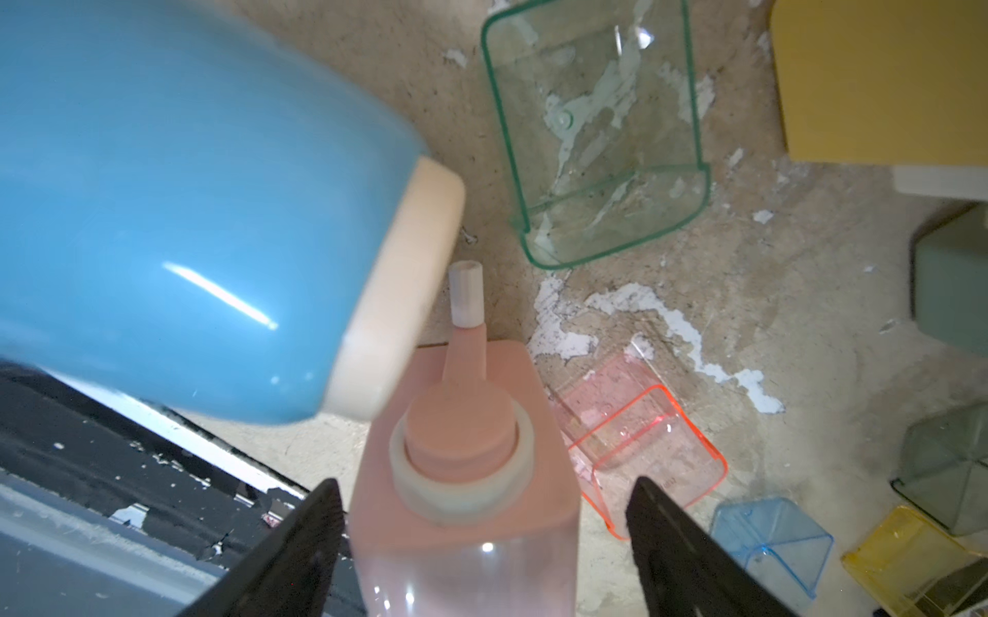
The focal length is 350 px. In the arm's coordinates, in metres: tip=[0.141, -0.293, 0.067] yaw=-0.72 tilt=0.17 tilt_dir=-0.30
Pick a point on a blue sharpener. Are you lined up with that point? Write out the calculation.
Blue sharpener: pixel (187, 213)
Where the gripper would land: (491, 498)
Error right in the picture ≈ -0.037 m
Error up in the picture ≈ 0.078 m
Picture right, in the arm's axes = (cos(yaw), sin(yaw)) = (cos(-0.72), sin(-0.72)) = (0.752, -0.659)
Picture up, in the arm's axes = (-sin(yaw), cos(yaw)) = (0.659, 0.752)
Move = error right * picture right + error up * picture up = -0.037 * (0.752, -0.659) + 0.078 * (0.659, 0.752) = (0.024, 0.083) m
Goal = tip + move = (0.141, -0.293) + (0.024, 0.083) = (0.165, -0.210) m
Distance to move = sqrt(0.024^2 + 0.083^2) = 0.086 m
Lined up (within 0.02 m)? 0.086 >= 0.02, so no
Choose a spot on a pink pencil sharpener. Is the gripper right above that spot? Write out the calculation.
Pink pencil sharpener: pixel (465, 512)
Where the gripper would land: (491, 498)
Error right in the picture ≈ -0.008 m
Error up in the picture ≈ 0.020 m, ignoring height (the point only appears below the landing spot because of the viewpoint)
Picture right, in the arm's axes = (cos(yaw), sin(yaw)) = (cos(-0.72), sin(-0.72)) = (0.752, -0.659)
Picture up, in the arm's axes = (-sin(yaw), cos(yaw)) = (0.659, 0.752)
Move = error right * picture right + error up * picture up = -0.008 * (0.752, -0.659) + 0.020 * (0.659, 0.752) = (0.007, 0.020) m
Goal = tip + move = (0.141, -0.293) + (0.007, 0.020) = (0.148, -0.273) m
Distance to move = sqrt(0.007^2 + 0.020^2) = 0.021 m
Lined up (within 0.02 m)? 0.021 >= 0.02, so no
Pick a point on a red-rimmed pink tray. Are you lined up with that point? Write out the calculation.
Red-rimmed pink tray: pixel (641, 443)
Where the gripper would land: (491, 498)
Error right in the picture ≈ 0.087 m
Error up in the picture ≈ -0.047 m, ignoring height (the point only appears above the landing spot because of the viewpoint)
Picture right, in the arm's axes = (cos(yaw), sin(yaw)) = (cos(-0.72), sin(-0.72)) = (0.752, -0.659)
Picture up, in the arm's axes = (-sin(yaw), cos(yaw)) = (0.659, 0.752)
Move = error right * picture right + error up * picture up = 0.087 * (0.752, -0.659) + (-0.047) * (0.659, 0.752) = (0.034, -0.093) m
Goal = tip + move = (0.141, -0.293) + (0.034, -0.093) = (0.175, -0.386) m
Distance to move = sqrt(0.034^2 + (-0.093)^2) = 0.099 m
Lined up (within 0.02 m)? 0.099 >= 0.02, so no
